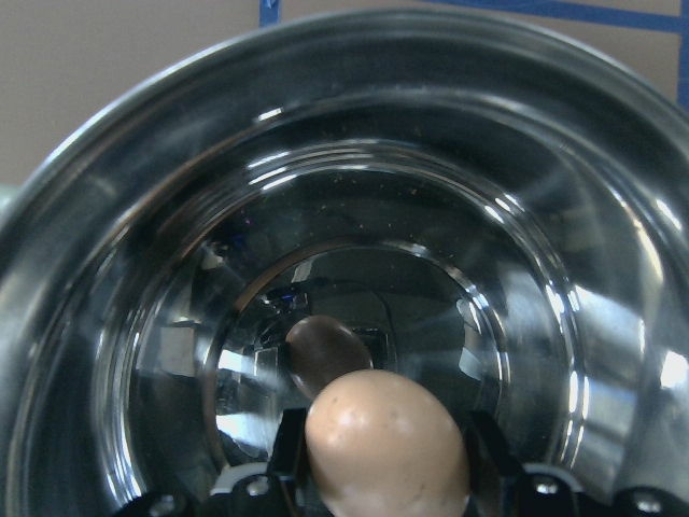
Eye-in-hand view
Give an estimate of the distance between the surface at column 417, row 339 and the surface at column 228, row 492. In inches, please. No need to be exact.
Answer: 5 inches or so.
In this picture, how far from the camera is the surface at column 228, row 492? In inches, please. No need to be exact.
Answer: I'd say 4 inches.
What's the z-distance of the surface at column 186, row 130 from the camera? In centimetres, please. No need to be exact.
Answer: 13 centimetres.
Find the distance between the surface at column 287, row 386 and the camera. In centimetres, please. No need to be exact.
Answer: It's roughly 21 centimetres from the lens.
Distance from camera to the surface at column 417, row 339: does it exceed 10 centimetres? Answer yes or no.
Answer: yes
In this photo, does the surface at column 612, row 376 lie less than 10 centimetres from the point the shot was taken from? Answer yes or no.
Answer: no
